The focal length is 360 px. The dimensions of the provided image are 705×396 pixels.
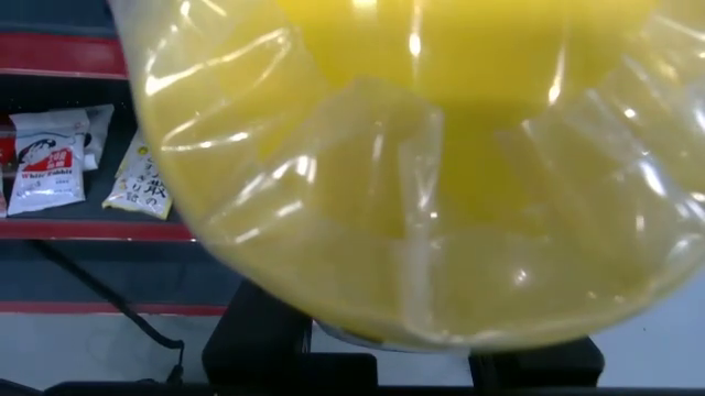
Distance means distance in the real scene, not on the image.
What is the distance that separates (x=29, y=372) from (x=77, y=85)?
2.708 ft

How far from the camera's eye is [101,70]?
1.266 feet

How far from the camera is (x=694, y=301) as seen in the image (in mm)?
1286

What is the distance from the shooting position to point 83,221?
2.336ft

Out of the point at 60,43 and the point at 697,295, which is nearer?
the point at 60,43

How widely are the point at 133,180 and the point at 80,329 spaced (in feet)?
2.12

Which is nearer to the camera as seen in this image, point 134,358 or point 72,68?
point 72,68

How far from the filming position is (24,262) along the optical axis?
41.84 inches

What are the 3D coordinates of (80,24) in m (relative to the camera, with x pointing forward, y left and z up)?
(0.370, 0.276, 0.180)

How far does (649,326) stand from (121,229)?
1623 mm

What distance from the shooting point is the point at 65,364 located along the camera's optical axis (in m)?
1.02

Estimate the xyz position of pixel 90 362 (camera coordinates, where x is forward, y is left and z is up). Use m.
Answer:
(1.029, 0.736, -0.467)

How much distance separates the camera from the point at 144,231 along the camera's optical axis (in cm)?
72.2

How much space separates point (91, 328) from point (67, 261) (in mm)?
212

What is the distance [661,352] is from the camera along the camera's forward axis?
1202 mm

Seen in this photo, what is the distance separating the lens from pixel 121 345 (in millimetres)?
1051

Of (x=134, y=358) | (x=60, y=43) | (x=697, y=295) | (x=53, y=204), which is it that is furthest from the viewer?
(x=697, y=295)

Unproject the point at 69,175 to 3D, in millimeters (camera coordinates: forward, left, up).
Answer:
(724, 562, 48)

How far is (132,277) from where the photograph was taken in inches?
41.49

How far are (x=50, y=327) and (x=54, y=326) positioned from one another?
1.3 cm

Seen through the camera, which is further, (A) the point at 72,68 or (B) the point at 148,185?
(B) the point at 148,185

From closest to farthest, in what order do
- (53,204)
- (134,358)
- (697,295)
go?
1. (53,204)
2. (134,358)
3. (697,295)

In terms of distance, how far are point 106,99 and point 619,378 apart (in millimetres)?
1659
